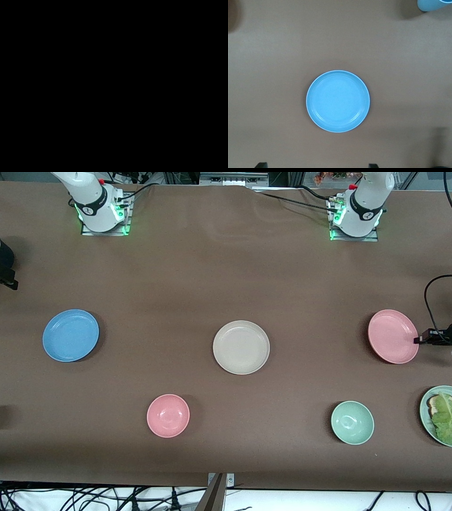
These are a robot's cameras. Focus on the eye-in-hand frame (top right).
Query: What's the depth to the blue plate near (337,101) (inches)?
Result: about 21.6 inches
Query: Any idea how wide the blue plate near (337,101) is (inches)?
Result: about 7.9 inches
